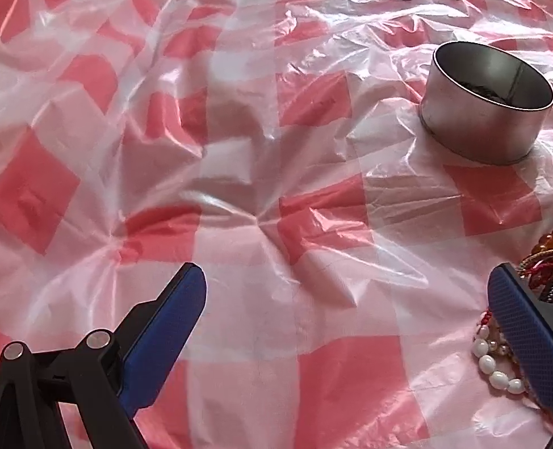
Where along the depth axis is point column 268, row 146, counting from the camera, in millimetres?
About 235mm.
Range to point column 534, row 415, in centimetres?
About 11.2cm.
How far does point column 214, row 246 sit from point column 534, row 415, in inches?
About 7.6in.
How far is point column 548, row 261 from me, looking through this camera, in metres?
About 0.148m.
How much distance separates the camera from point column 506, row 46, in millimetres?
About 290mm.
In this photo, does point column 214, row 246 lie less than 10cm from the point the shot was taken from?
No.
